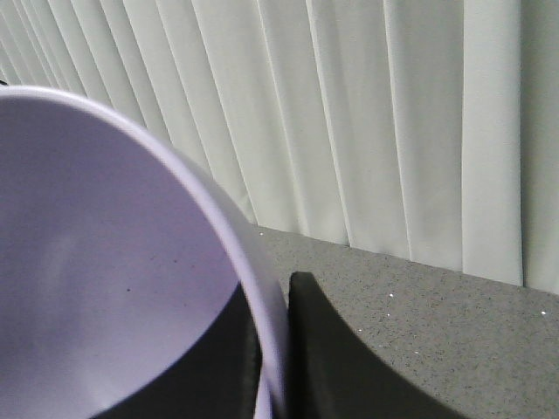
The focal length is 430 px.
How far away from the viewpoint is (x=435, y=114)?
67.1cm

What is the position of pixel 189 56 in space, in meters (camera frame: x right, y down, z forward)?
(-0.191, -0.299, 0.930)

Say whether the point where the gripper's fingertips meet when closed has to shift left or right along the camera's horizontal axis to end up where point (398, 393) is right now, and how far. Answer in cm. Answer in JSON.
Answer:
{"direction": "right", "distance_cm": 1.8}

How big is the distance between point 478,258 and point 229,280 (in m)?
0.69

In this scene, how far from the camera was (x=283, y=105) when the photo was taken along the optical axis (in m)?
0.84

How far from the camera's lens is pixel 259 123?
0.93 metres

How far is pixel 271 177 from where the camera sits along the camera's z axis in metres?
1.00

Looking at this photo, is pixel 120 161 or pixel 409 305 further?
pixel 409 305

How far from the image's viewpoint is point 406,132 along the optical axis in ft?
2.30

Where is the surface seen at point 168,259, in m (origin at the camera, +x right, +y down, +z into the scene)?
(-0.042, 0.025, 0.165)

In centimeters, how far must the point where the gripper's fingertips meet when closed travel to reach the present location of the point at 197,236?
4.5

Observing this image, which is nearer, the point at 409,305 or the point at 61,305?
the point at 61,305

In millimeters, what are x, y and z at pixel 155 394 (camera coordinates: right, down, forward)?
(-18, 29, 64)

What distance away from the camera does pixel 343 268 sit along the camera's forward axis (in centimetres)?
85.4

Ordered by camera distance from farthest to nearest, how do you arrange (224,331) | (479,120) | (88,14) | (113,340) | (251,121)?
(88,14) > (251,121) > (479,120) > (113,340) > (224,331)

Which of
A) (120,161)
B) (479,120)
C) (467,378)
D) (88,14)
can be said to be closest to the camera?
(120,161)

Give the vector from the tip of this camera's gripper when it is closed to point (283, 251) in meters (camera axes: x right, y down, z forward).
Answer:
(0.010, 0.096, 0.837)

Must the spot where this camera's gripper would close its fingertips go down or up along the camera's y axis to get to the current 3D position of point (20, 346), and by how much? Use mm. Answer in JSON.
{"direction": "down", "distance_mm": 30}

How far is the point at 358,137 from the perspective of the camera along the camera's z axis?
776mm

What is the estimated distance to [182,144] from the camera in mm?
1100

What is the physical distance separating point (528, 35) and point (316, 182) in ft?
1.49

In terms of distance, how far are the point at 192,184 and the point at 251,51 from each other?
2.574 ft

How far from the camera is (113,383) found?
0.17 m

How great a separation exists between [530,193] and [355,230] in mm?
333

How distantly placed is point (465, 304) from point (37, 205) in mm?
683

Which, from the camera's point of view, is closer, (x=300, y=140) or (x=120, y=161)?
(x=120, y=161)

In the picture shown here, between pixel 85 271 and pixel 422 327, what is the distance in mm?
607
